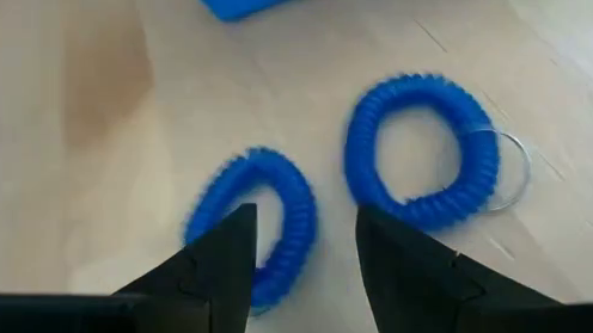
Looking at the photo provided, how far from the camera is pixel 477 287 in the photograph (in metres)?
0.06

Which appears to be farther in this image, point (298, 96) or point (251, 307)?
point (298, 96)

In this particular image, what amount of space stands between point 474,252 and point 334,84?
0.250ft

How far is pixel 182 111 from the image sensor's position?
16.1 centimetres

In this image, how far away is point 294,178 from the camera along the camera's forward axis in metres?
0.13

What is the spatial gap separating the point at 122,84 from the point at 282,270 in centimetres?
12.6

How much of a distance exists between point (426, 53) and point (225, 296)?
0.12 meters

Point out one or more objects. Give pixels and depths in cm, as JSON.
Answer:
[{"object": "blue spring keychain", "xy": [299, 223], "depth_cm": 11.8}]

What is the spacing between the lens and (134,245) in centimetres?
13.5

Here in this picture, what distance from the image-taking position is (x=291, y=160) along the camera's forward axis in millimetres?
138

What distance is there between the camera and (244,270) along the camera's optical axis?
3.05 inches

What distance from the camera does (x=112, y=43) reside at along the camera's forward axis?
197 millimetres

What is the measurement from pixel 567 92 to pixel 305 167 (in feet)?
0.29

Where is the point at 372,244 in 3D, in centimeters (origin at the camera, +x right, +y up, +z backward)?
(1.8, -1.8, -9.3)

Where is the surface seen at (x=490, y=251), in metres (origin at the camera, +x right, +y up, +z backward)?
(0.053, -0.023, -0.110)

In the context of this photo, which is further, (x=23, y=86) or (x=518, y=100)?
(x=23, y=86)

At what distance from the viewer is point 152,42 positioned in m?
0.19

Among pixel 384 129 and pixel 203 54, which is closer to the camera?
pixel 384 129
